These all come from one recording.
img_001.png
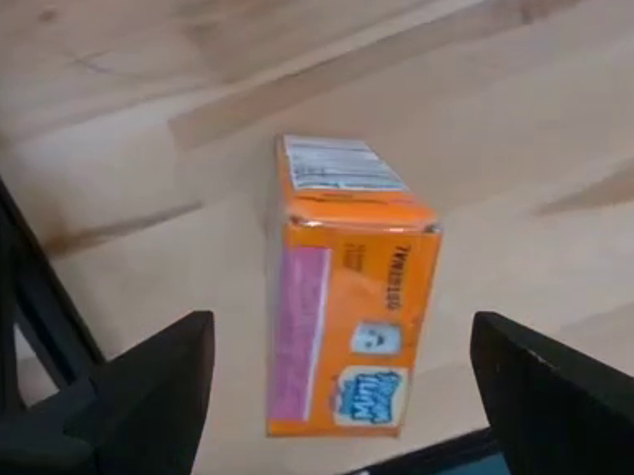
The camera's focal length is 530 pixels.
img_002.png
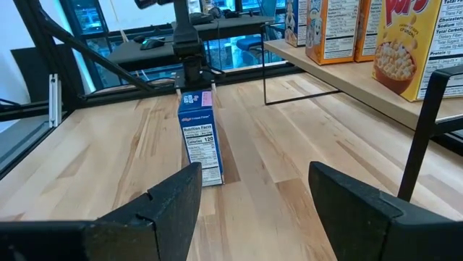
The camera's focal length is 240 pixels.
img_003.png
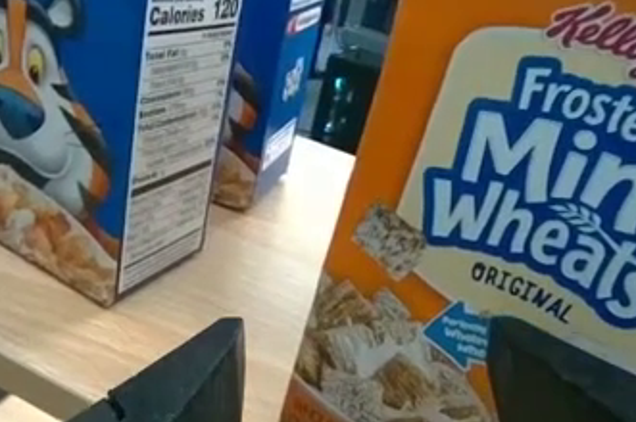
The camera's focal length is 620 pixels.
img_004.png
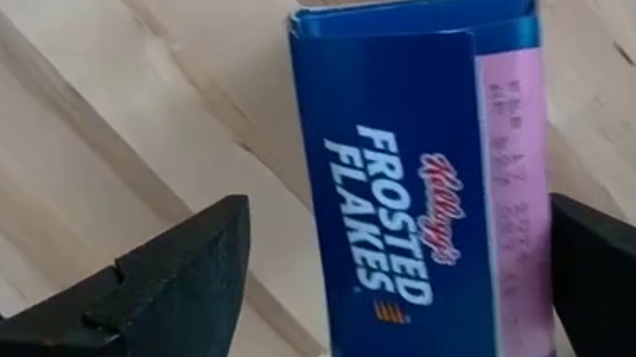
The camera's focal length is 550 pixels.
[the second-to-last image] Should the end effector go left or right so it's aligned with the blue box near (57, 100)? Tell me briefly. Should be left.
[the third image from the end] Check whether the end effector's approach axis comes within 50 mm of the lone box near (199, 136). No
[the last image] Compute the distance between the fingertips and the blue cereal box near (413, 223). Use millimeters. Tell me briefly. About 18 mm from the blue cereal box near (413, 223).
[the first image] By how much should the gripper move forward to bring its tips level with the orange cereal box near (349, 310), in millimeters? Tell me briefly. About 34 mm along the axis.
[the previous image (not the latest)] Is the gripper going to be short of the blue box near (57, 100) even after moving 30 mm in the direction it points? Yes
